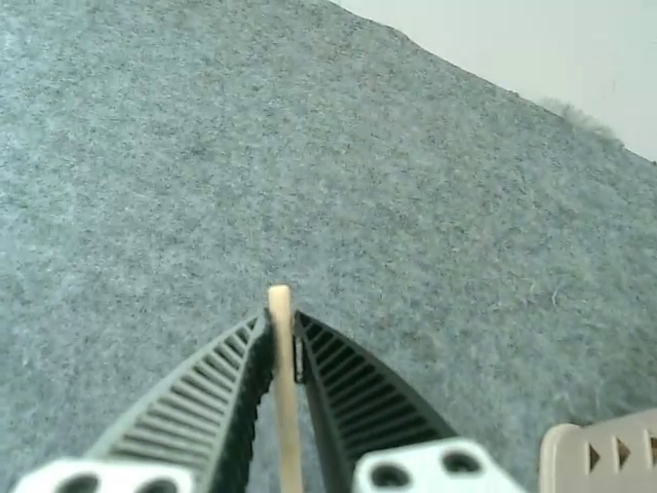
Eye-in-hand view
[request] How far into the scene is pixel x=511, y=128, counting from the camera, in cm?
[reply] The camera is 31.5 cm from pixel x=511, y=128.
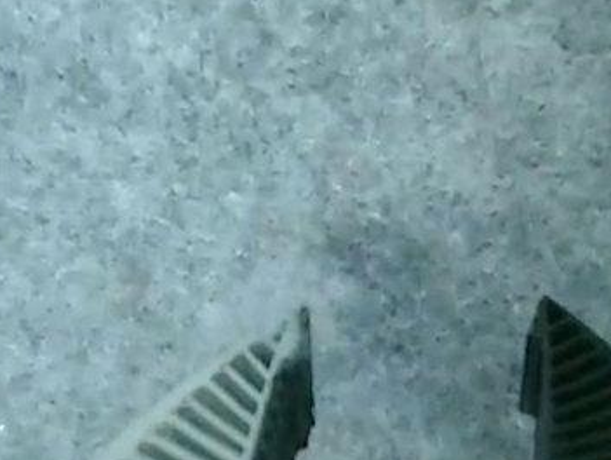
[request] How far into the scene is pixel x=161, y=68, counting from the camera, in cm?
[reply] The camera is 14.2 cm from pixel x=161, y=68.
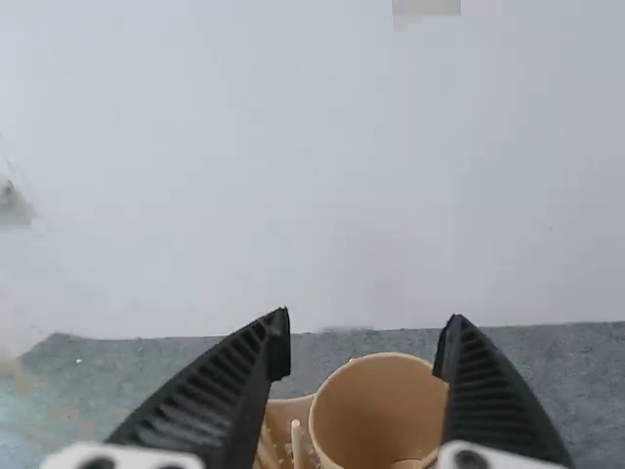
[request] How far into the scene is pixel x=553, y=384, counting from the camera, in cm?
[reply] The camera is 41.0 cm from pixel x=553, y=384.
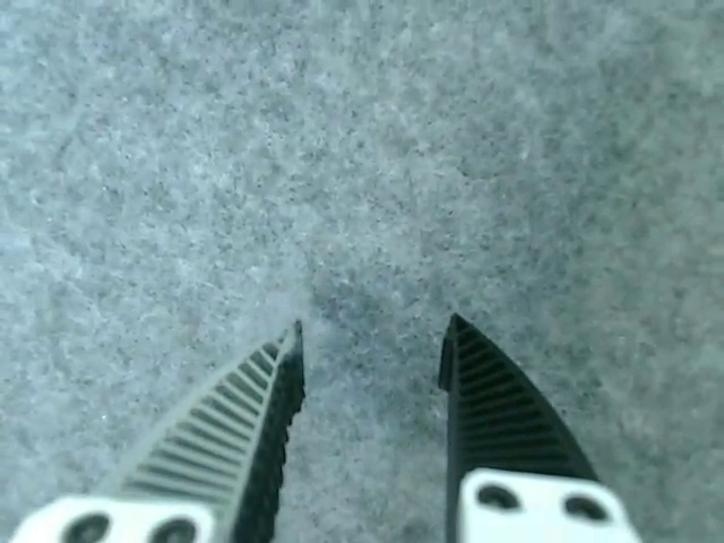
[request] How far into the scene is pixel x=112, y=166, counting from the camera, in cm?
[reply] The camera is 14.3 cm from pixel x=112, y=166.
